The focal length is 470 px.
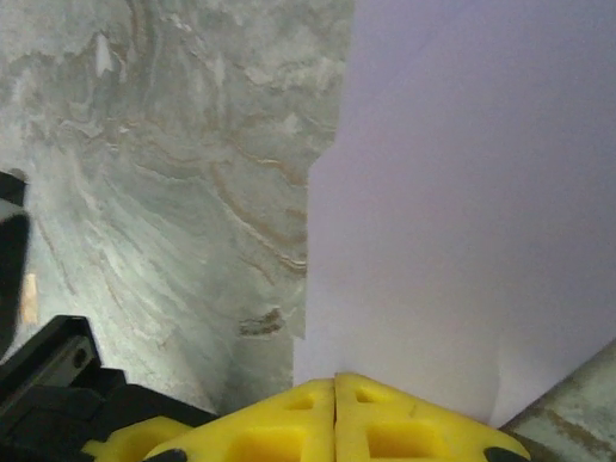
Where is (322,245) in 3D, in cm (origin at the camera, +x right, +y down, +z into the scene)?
(0.3, 0.3, 10.3)

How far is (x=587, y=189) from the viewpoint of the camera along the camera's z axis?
59mm

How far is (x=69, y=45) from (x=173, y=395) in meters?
0.185

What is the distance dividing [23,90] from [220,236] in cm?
30.4

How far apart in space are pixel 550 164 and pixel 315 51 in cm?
5.7

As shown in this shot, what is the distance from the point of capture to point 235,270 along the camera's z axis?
0.138 metres

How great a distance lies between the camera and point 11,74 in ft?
1.275

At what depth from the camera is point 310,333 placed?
0.110 m

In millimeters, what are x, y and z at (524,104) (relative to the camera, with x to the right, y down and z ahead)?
(31, -18, 64)

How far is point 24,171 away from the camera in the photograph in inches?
15.61

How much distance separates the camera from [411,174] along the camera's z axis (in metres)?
0.081

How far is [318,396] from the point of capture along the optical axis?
0.081 metres

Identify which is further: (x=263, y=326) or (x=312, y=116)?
(x=263, y=326)

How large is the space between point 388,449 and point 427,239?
3.5cm

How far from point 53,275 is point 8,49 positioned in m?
0.190

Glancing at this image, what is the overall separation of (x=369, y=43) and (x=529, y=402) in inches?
2.67

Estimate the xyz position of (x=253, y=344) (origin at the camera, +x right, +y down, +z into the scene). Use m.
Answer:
(-0.016, 0.033, 0.136)

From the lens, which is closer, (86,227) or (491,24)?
(491,24)

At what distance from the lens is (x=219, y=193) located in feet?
0.461

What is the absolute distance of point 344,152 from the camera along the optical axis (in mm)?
95

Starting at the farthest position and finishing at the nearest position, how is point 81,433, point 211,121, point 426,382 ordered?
point 211,121 > point 81,433 > point 426,382

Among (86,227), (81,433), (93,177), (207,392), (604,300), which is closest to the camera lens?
(604,300)
